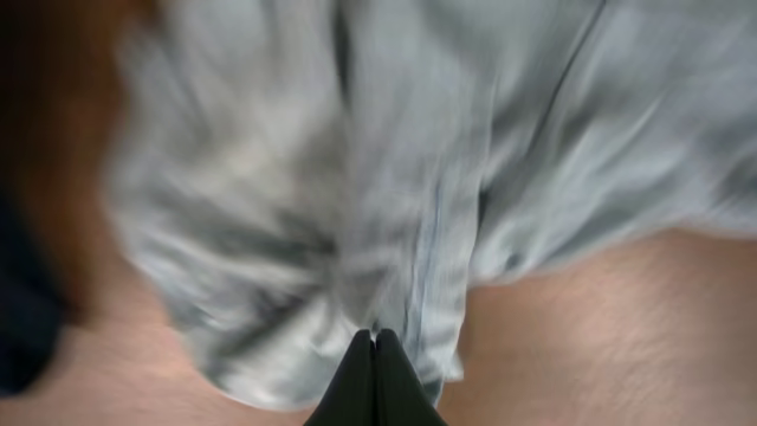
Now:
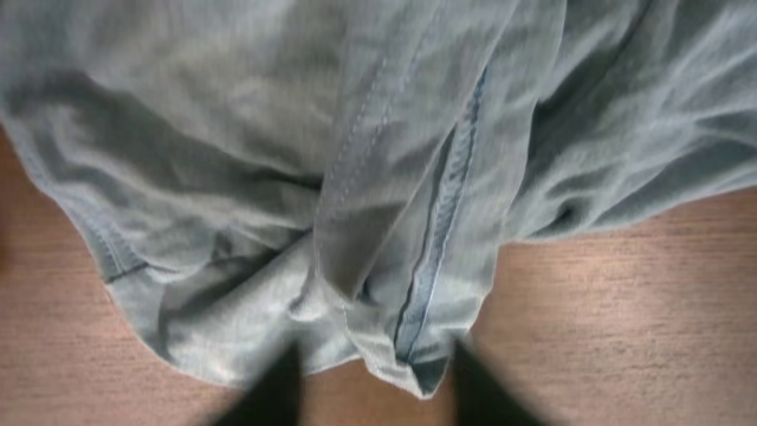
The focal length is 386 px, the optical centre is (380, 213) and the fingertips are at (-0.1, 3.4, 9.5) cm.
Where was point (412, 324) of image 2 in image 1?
[410, 350]
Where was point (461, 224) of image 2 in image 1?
[436, 273]
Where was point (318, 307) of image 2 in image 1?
[336, 340]
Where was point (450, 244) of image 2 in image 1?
[429, 288]
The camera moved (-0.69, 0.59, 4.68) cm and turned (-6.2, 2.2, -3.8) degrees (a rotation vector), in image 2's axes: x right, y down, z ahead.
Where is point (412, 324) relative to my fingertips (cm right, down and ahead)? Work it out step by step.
Match in image 1: (410, 350)
Lens distortion: small
Corrected for the turn = (410, 350) rotated by (6.2, -2.2, 3.8) degrees = (387, 305)
Shift in x = 387 - 412 = -25 px
Pixels from centre = 387 - 380 = 7 px
Depth = (focal length * move right - pixels from centre * move ahead) / shift = (386 * (-0.69) - 7 * 4.68) / (-25) = (-266.34 - 32.76) / (-25) = -299.1 / (-25) = 12.0 cm
Right of the camera = (x - centre x) * depth / focal length = (412 - 380) * 12.0 / 386 = 1.0 cm
Down from the camera = (y - centre y) * depth / focal length = (324 - 213) * 12.0 / 386 = 3.5 cm
Offset = (right, down, depth) - fingertips = (1.0, 3.5, 12.0) - (-0.1, 3.4, 9.5) = (1.1, 0.1, 2.5) cm
Between the fingers? no
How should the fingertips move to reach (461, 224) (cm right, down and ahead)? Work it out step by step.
Match in image 1: (436, 273)
Lens distortion: small
Corrected for the turn = (436, 273) rotated by (6.2, -2.2, 3.8) degrees = (418, 234)
Shift in x = 418 - 461 = -43 px
Pixels from centre = 418 - 380 = 38 px
Depth = (focal length * move right - pixels from centre * move ahead) / shift = (386 * (-0.69) - 38 * 4.68) / (-43) = (-266.34 - 177.84) / (-43) = -444.18 / (-43) = 10.3 cm
Right of the camera = (x - centre x) * depth / focal length = (461 - 380) * 10.3 / 386 = 2.2 cm
Down from the camera = (y - centre y) * depth / focal length = (224 - 213) * 10.3 / 386 = 0.3 cm
Offset = (right, down, depth) - fingertips = (2.2, 0.3, 10.3) - (-0.1, 3.4, 9.5) = (2.3, -3.1, 0.8) cm
Between the fingers? no
